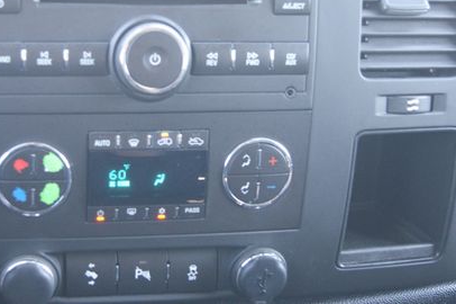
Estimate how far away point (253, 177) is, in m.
0.52
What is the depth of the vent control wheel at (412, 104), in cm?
53.2
